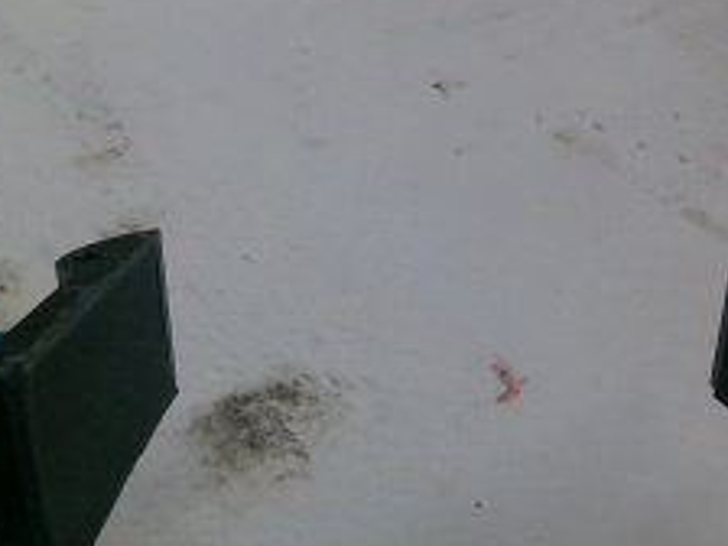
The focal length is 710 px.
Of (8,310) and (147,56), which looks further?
(147,56)

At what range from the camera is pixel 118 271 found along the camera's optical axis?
0.086 metres

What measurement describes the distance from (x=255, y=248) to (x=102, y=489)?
4.50 inches

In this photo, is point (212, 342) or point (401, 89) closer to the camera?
point (212, 342)

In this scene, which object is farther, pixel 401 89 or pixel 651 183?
pixel 401 89

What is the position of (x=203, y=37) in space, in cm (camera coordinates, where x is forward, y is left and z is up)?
(28.3, 6.5, 9.5)

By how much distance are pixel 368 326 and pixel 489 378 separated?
0.102ft

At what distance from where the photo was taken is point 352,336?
0.549ft

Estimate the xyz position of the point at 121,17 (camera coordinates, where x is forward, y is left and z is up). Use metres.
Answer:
(0.294, 0.101, 0.106)

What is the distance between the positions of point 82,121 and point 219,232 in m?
0.076

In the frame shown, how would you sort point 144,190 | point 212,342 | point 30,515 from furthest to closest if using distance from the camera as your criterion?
point 144,190 > point 212,342 > point 30,515

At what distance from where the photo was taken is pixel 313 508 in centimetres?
13.4

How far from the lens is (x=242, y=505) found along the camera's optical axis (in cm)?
13.5

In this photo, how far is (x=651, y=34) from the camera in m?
0.307

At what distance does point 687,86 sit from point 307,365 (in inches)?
7.94

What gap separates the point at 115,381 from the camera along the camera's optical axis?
8.3 cm

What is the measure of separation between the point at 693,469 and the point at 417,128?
0.457 ft

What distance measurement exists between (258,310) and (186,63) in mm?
135

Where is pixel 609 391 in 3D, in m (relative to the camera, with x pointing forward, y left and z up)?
(0.158, -0.055, -0.027)

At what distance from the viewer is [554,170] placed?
223 mm

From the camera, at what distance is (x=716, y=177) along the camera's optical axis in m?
0.225

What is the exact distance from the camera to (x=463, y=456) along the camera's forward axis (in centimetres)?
14.4

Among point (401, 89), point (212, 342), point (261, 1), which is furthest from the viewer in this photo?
point (261, 1)
